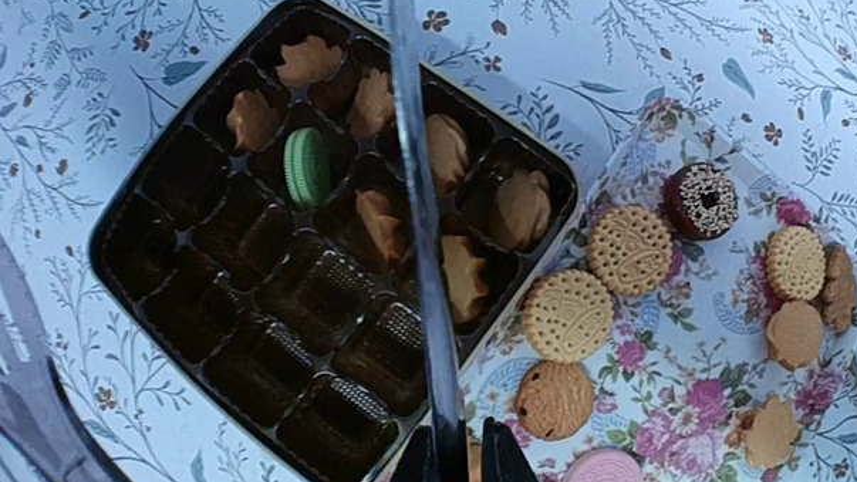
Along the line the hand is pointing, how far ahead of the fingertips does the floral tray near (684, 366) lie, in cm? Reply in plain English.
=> Still 11.2 cm.
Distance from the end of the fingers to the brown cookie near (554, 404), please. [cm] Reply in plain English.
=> That's about 15.0 cm.
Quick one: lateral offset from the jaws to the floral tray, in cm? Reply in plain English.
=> Estimate: 12.5 cm to the right.
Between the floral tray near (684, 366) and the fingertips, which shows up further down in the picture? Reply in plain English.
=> In the picture, the fingertips appear further down.
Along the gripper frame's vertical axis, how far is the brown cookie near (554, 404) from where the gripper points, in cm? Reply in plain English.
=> Move the gripper 10.3 cm down.
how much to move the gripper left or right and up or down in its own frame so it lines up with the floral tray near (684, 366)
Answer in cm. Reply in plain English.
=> Go 12.5 cm to the right and 9.9 cm down.
